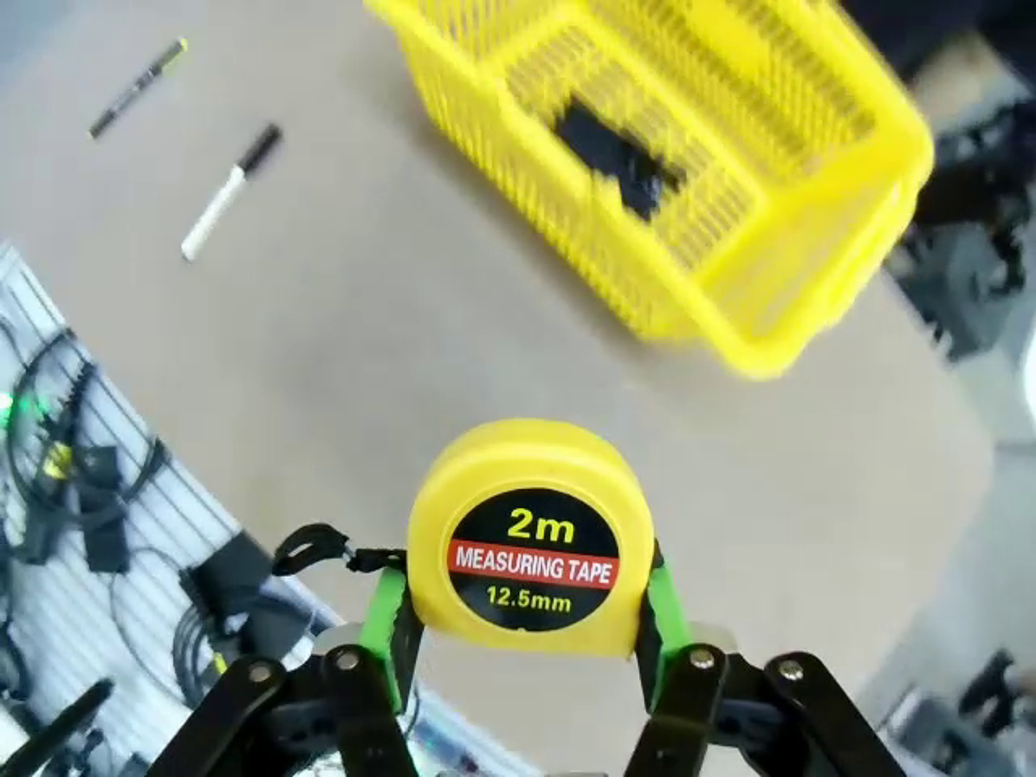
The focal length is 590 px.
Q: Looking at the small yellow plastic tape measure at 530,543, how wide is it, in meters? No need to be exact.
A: Approximately 0.05m.
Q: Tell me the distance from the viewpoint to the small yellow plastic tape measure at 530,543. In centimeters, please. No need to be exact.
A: Approximately 12cm.
